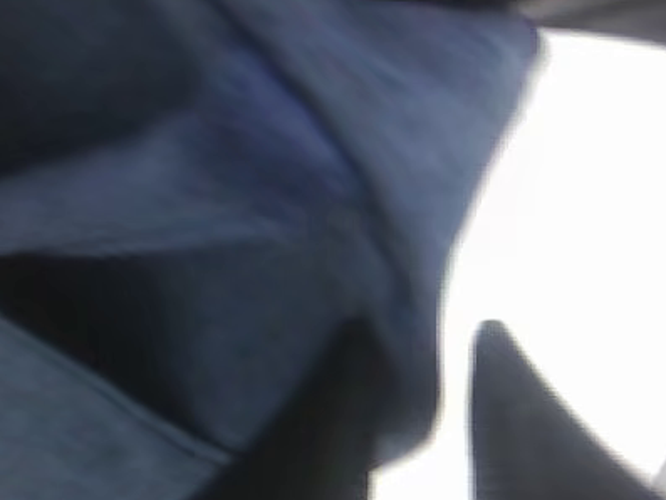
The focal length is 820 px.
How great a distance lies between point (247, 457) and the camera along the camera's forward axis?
3.30 inches

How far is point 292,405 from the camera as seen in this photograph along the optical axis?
9.3 cm

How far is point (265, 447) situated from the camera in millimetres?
88

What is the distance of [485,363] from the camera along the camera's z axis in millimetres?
105
